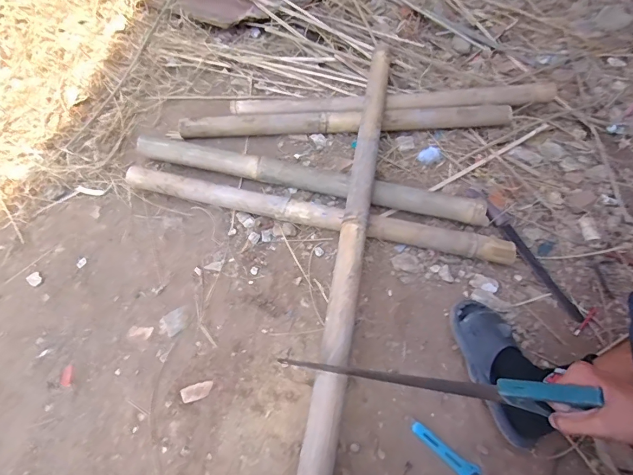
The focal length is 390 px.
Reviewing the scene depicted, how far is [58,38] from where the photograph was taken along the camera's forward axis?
1232mm

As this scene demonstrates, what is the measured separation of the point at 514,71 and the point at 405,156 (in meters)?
0.537

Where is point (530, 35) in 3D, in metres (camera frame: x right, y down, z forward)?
(0.747, -0.705, 1.349)

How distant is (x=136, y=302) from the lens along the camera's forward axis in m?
0.870

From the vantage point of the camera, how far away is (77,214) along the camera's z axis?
99.5cm

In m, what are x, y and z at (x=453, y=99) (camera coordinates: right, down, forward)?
(0.383, -0.386, 1.081)

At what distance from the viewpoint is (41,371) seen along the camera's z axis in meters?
0.803

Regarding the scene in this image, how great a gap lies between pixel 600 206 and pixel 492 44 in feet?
2.235

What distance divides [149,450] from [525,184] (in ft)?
3.557

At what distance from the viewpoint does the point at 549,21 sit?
1.387 metres

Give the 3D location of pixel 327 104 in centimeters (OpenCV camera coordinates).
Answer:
(3.2, -38.4, 111.4)

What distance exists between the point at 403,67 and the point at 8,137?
1.164m

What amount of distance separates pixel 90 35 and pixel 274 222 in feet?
2.976

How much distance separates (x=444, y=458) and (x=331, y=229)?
543mm

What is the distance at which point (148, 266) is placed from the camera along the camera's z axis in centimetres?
92.6

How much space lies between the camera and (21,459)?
722 millimetres

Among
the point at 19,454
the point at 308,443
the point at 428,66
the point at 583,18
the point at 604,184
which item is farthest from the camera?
the point at 583,18

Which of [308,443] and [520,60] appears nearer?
[308,443]

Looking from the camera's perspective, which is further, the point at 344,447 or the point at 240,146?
the point at 240,146

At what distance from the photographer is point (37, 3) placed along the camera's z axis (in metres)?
1.275

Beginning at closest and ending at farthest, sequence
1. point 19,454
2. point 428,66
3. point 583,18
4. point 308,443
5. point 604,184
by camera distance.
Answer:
point 308,443 < point 19,454 < point 604,184 < point 428,66 < point 583,18

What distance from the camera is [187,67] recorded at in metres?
1.236

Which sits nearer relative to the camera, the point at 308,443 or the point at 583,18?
the point at 308,443
